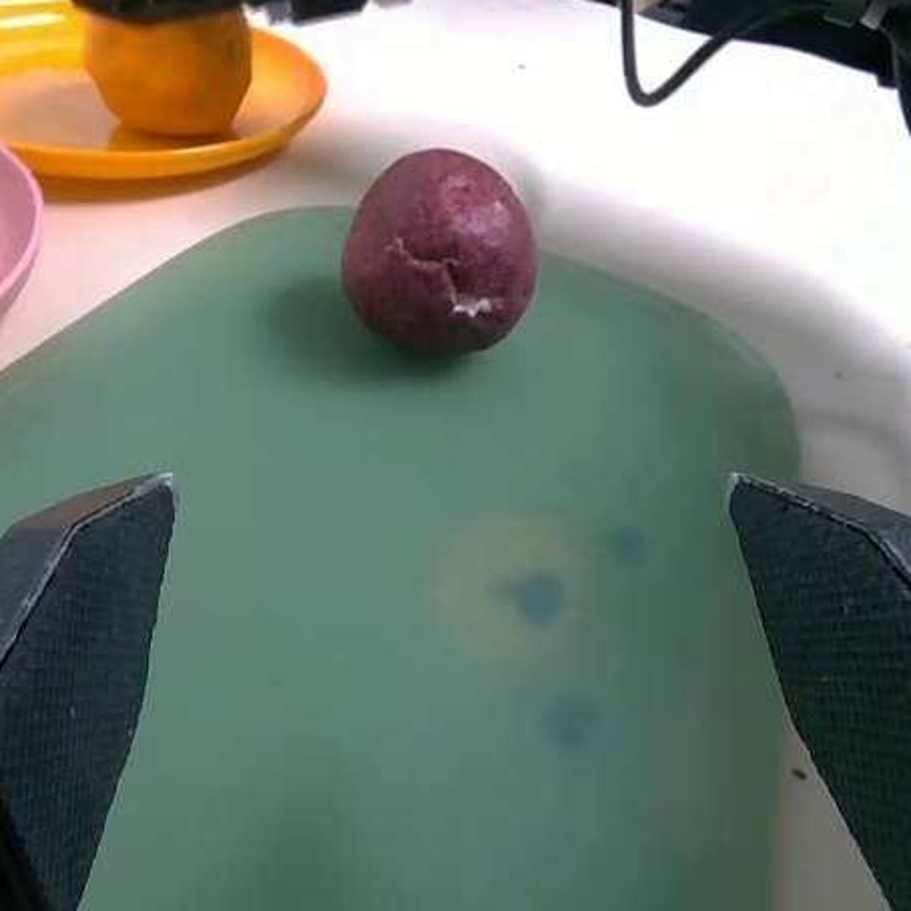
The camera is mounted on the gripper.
[INFO] lens-to-maroon ball at (x=440, y=249) distance: 8.6 in
[INFO] Euclidean distance the maroon ball at (x=440, y=249) to the orange ball at (x=169, y=69): 6.9 in
[INFO] required jaw opening for the maroon ball at (x=440, y=249): 2.2 in
[INFO] measured depth of the orange ball at (x=169, y=69): 12.6 in
